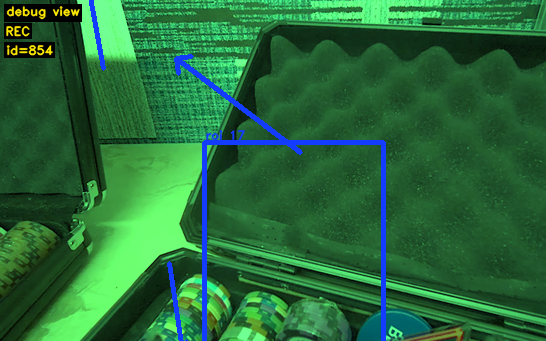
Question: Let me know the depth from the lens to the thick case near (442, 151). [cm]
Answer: 24.7 cm

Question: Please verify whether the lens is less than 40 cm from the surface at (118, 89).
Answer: no

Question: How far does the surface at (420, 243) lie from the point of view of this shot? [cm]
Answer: 21.9 cm

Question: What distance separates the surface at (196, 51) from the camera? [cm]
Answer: 48.5 cm

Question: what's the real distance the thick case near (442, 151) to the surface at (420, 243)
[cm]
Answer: 7.8 cm

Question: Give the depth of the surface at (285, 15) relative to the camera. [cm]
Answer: 44.2 cm

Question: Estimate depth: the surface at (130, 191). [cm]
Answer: 41.6 cm

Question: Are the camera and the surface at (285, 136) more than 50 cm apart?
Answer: no

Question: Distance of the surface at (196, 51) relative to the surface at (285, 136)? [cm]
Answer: 25.1 cm

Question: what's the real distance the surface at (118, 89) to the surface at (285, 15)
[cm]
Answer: 27.3 cm

